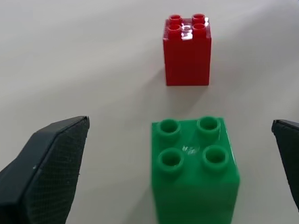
To fit around the red cube at pixel (187, 50), the fingers should spread 1.2 in.
In the real world, the longest dimension of the red cube at pixel (187, 50) is about 1.8 in.
From the viewpoint of this photo, the green cube at pixel (194, 171) is 3.8 in away.
The straight-line distance between the red cube at pixel (187, 50) and the green cube at pixel (194, 171) is 3.8 in.
